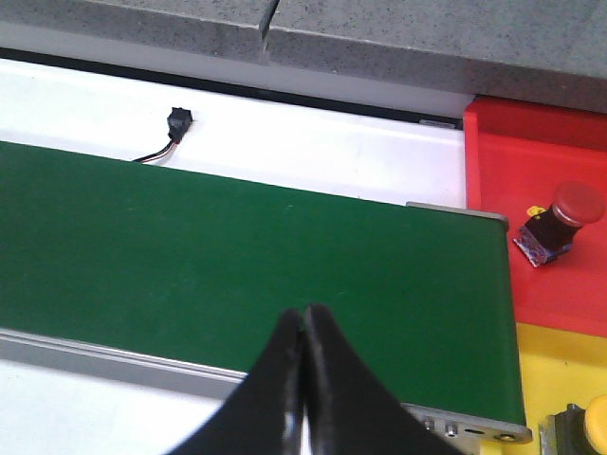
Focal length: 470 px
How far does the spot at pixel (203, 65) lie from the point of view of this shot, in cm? 52.1
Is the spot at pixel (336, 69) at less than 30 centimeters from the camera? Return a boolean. False
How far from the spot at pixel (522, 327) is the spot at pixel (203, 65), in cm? 40.8
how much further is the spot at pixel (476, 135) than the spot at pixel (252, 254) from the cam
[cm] 13.3
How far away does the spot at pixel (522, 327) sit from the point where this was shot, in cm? 35.6
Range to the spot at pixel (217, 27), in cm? 45.7
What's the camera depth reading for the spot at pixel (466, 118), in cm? 48.3
